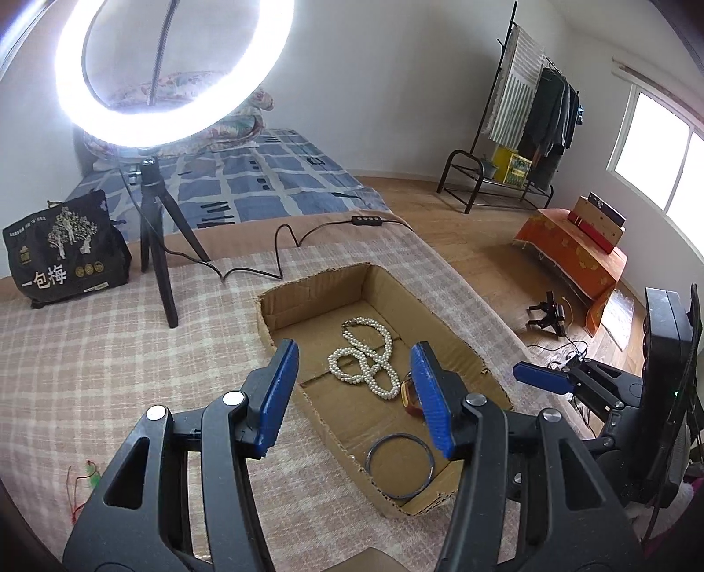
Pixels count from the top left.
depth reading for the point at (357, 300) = 37.8 centimeters
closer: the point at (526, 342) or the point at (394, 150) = The point at (526, 342)
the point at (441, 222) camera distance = 147.5 centimeters
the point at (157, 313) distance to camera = 28.7 centimeters
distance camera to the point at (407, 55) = 124.3 centimeters
